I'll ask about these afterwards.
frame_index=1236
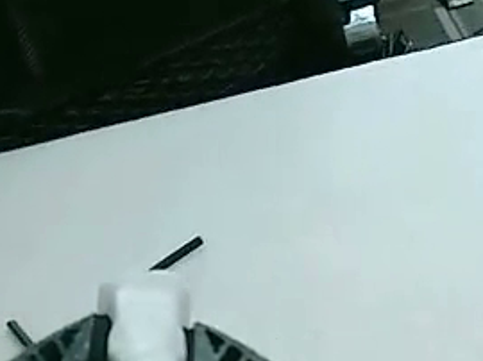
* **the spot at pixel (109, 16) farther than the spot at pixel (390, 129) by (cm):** 26.5
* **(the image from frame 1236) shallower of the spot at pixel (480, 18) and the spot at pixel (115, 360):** spot at pixel (115, 360)
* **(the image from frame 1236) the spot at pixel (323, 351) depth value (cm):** 33.2
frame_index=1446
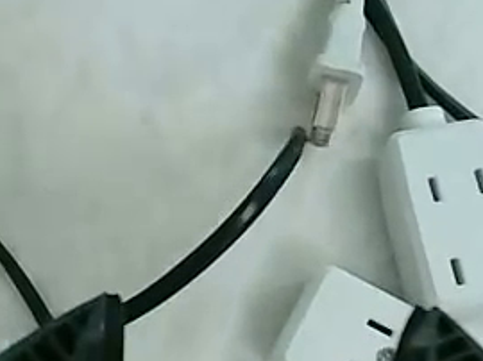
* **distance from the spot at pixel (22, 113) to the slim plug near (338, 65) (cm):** 9.2
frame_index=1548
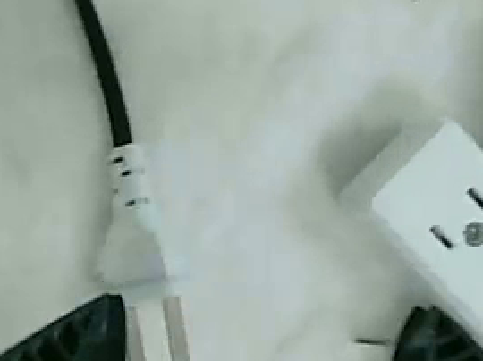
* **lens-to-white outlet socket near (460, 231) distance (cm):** 18.2
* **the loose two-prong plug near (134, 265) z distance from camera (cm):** 19.1
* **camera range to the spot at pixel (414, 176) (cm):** 18.0
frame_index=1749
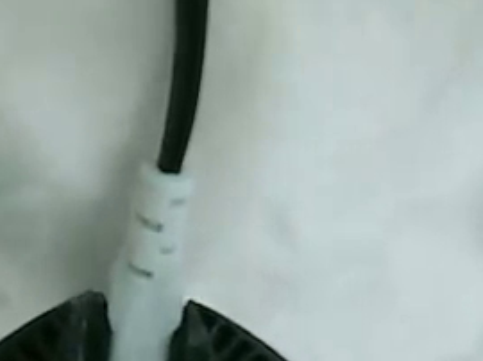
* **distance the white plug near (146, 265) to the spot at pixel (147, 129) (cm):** 2.0
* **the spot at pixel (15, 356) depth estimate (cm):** 10.7
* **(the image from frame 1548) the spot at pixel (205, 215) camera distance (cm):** 19.4
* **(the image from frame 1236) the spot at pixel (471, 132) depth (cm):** 41.3
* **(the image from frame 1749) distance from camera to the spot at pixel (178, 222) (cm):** 10.9
